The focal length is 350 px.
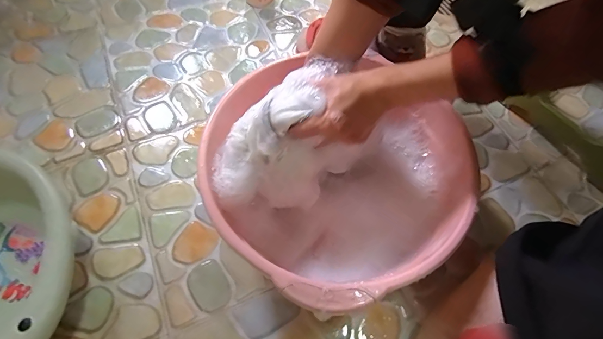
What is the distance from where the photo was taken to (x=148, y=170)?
553mm

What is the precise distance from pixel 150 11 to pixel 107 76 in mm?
192

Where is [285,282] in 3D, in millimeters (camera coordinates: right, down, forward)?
(-16, 113, 353)

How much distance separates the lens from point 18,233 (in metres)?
0.499

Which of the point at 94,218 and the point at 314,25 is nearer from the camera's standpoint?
the point at 94,218

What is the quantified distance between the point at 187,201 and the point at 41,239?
0.630 ft

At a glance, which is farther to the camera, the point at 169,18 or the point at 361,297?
the point at 169,18

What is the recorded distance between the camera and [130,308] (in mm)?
459

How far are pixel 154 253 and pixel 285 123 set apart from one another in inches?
10.44

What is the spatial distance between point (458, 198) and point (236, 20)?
57.1cm

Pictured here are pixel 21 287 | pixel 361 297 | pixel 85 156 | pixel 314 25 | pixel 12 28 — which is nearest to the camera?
pixel 361 297

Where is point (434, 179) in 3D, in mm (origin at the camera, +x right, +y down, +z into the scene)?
(192, 14, 496)

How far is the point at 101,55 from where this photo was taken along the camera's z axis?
670mm

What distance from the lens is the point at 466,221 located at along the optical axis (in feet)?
1.253

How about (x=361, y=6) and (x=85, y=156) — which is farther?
(x=85, y=156)

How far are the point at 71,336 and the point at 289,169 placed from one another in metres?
0.333

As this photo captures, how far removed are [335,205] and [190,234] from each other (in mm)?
211

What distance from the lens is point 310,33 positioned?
620 mm

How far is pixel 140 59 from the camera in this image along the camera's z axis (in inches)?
26.56

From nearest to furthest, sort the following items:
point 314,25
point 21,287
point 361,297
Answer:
1. point 361,297
2. point 21,287
3. point 314,25

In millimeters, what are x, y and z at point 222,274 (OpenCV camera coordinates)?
(-105, 142, 482)

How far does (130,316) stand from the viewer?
45.4 centimetres

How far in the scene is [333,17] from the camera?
397mm
